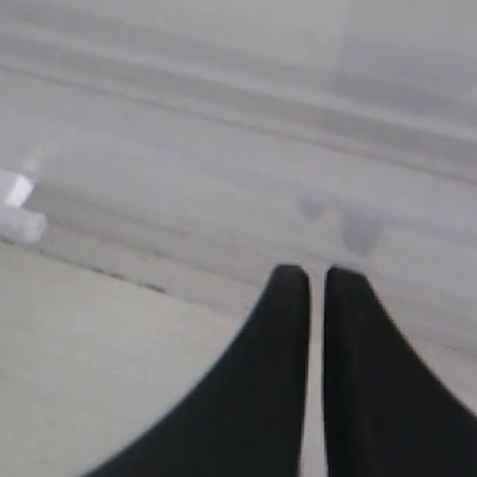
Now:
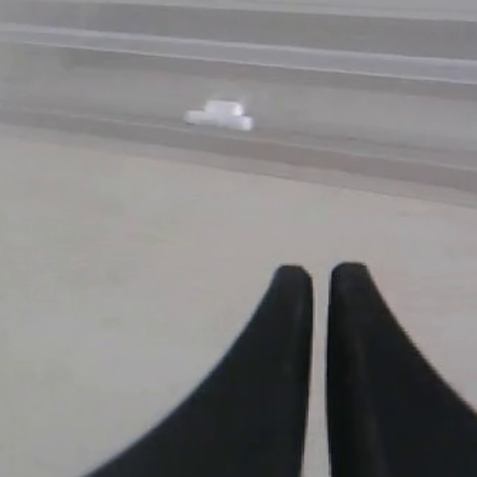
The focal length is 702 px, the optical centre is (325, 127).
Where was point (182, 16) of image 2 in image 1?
out of view
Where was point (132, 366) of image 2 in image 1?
out of view
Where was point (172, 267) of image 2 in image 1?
out of view
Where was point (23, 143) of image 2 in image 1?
out of view
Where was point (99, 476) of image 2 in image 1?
on the gripper
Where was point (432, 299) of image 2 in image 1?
out of view
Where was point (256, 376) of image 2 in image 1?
on the gripper
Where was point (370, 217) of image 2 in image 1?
hidden
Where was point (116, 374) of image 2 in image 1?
out of view
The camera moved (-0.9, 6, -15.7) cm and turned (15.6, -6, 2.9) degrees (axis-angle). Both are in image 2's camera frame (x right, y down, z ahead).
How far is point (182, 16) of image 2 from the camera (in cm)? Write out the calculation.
Match in image 1: out of view, so can't triangulate
Estimated depth ≈ 28.2 cm
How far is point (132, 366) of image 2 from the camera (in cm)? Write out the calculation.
Match in image 1: out of view, so can't triangulate
Estimated depth ≈ 26.9 cm
